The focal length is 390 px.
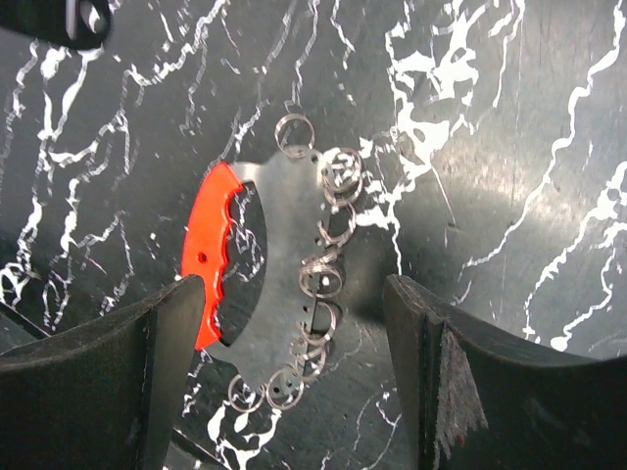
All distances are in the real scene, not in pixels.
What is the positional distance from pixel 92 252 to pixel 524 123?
27.9 cm

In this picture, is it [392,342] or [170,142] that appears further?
[170,142]

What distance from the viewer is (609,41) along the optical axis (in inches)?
6.85

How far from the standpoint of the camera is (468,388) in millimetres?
74

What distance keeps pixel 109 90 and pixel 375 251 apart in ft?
0.671

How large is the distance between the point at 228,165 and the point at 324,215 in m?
0.067

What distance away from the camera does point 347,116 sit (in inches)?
8.28

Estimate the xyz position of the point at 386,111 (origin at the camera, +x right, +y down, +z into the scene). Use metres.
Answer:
(0.038, -0.068, 0.204)

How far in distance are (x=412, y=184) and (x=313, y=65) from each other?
0.283ft

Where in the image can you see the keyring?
[321,265]

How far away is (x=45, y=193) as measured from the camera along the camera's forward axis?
277 mm

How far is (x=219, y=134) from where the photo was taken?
9.18 inches

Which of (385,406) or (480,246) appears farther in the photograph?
(385,406)

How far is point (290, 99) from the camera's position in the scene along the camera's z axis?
0.219 m

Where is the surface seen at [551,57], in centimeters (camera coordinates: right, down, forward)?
(11.2, -8.6, 18.1)

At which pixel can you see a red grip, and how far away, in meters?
(211,245), 0.237 meters

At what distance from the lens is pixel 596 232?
18.1cm

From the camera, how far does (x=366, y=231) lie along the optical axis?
0.696ft

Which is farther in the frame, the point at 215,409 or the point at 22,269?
the point at 22,269
